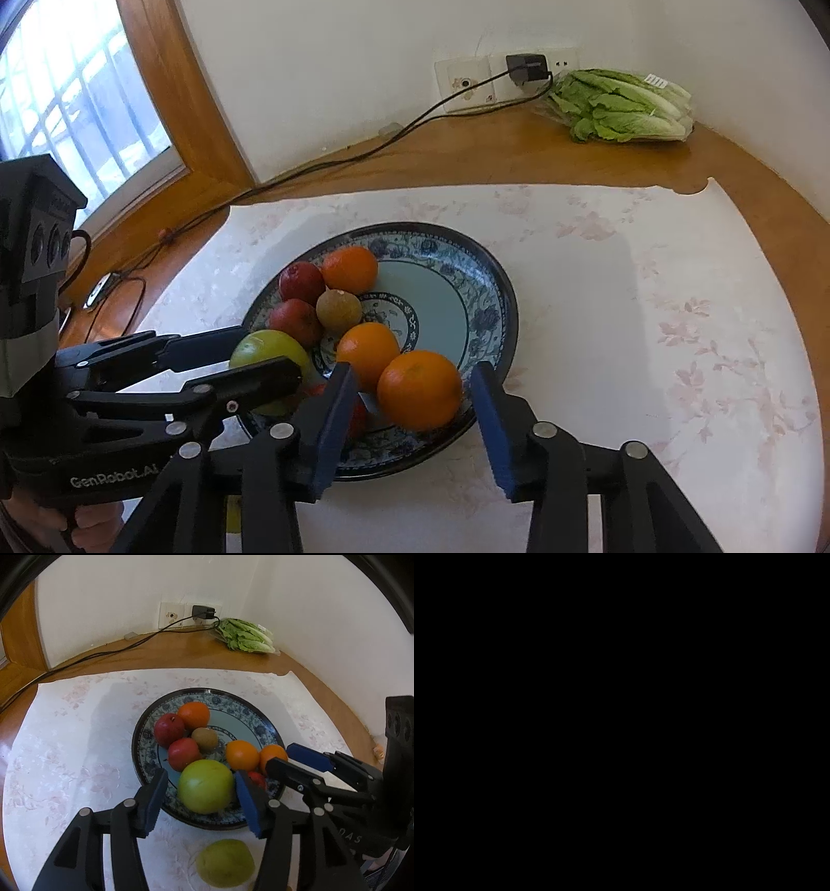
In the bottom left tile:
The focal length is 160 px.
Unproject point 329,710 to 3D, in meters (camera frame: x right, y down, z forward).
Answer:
(0.360, -0.065, 0.338)

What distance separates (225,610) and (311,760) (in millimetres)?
639

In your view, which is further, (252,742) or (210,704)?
(210,704)

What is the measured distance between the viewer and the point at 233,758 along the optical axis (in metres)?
0.146

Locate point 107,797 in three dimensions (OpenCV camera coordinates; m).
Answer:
(-0.089, 0.061, 0.123)

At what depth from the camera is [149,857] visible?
0.331 ft

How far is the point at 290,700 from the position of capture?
28.6 cm

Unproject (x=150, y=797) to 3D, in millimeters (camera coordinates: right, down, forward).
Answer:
(-29, 36, 82)

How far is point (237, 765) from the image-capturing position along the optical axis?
14.4cm

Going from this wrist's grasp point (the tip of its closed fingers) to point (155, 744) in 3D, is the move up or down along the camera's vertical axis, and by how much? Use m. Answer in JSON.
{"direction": "up", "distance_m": 0.024}

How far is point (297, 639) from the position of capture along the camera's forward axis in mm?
466

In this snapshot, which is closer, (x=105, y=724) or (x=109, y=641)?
(x=105, y=724)

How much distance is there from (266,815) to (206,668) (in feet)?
0.956

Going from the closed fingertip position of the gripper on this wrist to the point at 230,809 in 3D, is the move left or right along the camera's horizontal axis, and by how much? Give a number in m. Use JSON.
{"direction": "right", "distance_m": 0.028}

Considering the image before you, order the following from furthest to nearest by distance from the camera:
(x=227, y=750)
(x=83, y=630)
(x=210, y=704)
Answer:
(x=83, y=630)
(x=210, y=704)
(x=227, y=750)

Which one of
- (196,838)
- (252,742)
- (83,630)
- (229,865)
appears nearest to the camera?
(229,865)

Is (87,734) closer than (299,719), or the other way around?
(87,734)

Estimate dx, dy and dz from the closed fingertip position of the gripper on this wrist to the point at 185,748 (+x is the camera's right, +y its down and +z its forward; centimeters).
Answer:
(-1.3, -2.2, 0.7)

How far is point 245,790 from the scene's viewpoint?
0.093 meters

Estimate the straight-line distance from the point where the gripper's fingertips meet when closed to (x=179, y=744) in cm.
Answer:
3.3

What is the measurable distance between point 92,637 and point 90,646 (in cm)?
2.1

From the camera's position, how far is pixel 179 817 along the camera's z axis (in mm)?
112

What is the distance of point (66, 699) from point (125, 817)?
231 millimetres

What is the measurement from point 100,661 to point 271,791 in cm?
37.8

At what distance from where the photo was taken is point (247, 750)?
14.8 cm

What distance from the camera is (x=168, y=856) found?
0.346 feet

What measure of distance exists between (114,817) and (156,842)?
0.238 feet
